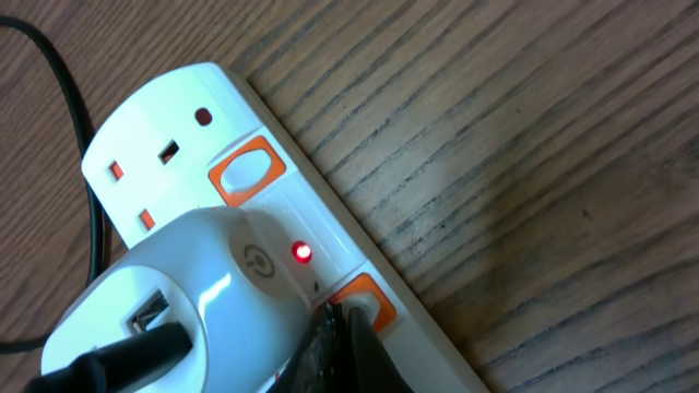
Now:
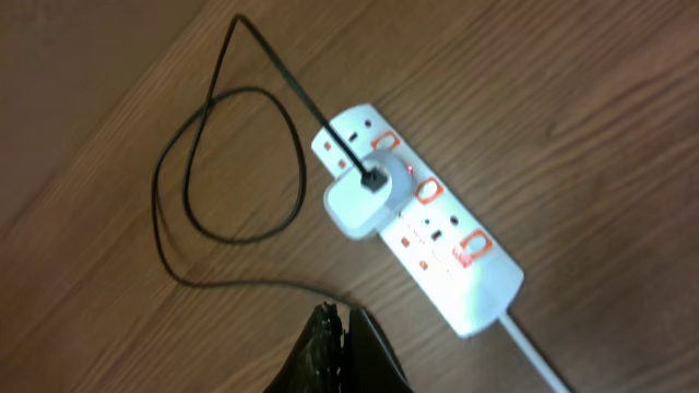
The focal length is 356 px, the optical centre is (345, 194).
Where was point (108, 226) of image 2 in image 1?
out of view
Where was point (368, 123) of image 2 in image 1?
[205, 118]
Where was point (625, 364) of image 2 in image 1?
out of view
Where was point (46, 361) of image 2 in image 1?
out of view
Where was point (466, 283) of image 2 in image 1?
out of view
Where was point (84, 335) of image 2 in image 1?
out of view
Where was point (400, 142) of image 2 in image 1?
[285, 167]
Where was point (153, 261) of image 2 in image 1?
out of view
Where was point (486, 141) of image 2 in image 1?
[512, 166]
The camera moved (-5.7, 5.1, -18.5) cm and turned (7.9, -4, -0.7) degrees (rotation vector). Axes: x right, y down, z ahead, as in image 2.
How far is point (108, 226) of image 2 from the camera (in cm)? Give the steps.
Match in image 1: out of view, so can't triangulate
Estimated depth ≈ 44.2 cm
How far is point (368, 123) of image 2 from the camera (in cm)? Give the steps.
Match in image 1: (205, 118)
Lens distortion: small
With the camera's turn undone = (205, 118) rotated by (-7.9, 4, 0.7) degrees = (236, 168)
Disparity in x = 236 − 368 = -132 px
Pixels from centre = 236 − 345 = -109 px
Depth = (focal length × move right − pixels from centre × move ahead) / disparity = (356 × (-5.7) − (-109) × (-18.5)) / (-132) = (-2029.2 − 2016.5) / (-132) = -4045.7 / (-132) = 30.6 cm
